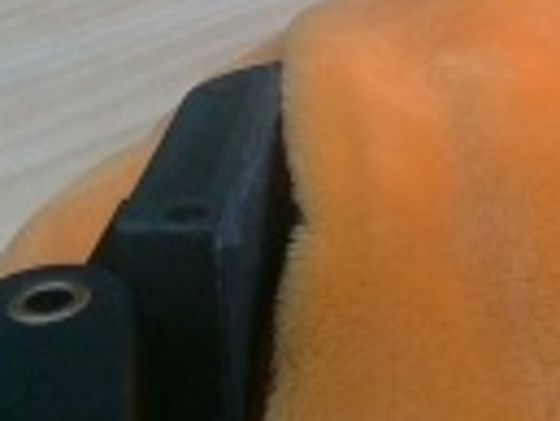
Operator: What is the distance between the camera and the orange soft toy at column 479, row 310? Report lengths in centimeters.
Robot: Its depth is about 8.8 cm.
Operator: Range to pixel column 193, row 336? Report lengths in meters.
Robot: It's roughly 0.078 m from the lens.
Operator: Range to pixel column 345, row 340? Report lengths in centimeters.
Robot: 8.8 cm or so.
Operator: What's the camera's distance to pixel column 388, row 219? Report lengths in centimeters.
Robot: About 9.3 cm from the camera.
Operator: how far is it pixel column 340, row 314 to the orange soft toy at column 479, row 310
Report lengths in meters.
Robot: Best guess: 0.013 m.
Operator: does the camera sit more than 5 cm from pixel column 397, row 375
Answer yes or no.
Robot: yes
